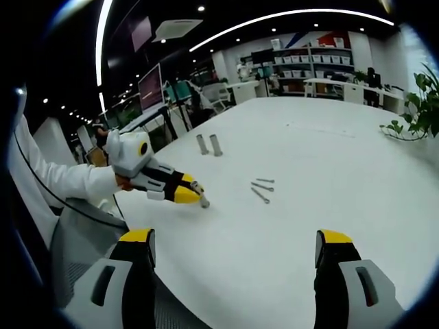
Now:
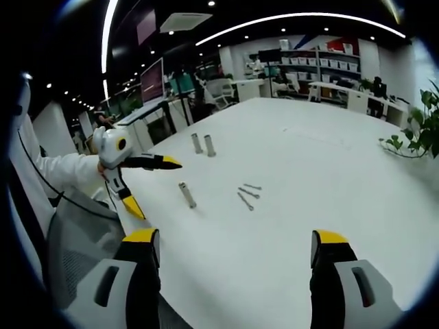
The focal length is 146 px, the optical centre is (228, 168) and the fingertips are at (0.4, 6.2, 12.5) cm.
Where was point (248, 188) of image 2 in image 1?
[261, 182]
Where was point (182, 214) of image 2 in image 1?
[196, 214]
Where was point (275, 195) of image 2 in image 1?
[288, 186]
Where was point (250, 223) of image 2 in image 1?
[266, 217]
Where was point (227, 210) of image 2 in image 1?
[242, 205]
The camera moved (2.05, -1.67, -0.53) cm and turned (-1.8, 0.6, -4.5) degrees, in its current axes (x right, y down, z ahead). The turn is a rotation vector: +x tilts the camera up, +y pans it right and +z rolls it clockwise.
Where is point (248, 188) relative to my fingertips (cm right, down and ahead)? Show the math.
Same point in image 1: (261, 182)
Lens distortion: small
Without the rotation = (261, 182) rotated by (1.8, -0.6, 4.5) degrees = (258, 180)
Parallax in x = 258 - 248 = 10 px
Pixels from centre = 258 - 228 = 30 px
Depth = (focal length * move right - pixels from centre * move ahead) / parallax = (146 * 2.05 - 30 * (-0.53)) / 10 = (299.3 - (-15.9)) / 10 = 315.2 / 10 = 31.5 cm
Right of the camera ≈ 4.5 cm
Down from the camera ≈ 4.3 cm
From the fingertips = (right, down, depth) - fingertips = (4.5, 4.3, 31.5) - (0.4, 6.2, 12.5) = (4.1, -1.9, 19.0) cm
Is that point where the fingertips would close? no
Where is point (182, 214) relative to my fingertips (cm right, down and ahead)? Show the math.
Same point in image 1: (196, 214)
Lens distortion: small
Without the rotation = (196, 214) rotated by (1.8, -0.6, 4.5) degrees = (191, 206)
Parallax in x = 191 - 182 = 9 px, too small to triangulate
Depth ≈ 27.7 cm
Right of the camera ≈ -9.4 cm
Down from the camera ≈ 9.4 cm
From the fingertips = (right, down, depth) - fingertips = (-9.4, 9.4, 27.7) - (0.4, 6.2, 12.5) = (-9.8, 3.2, 15.2) cm
Is that point where the fingertips would close? no
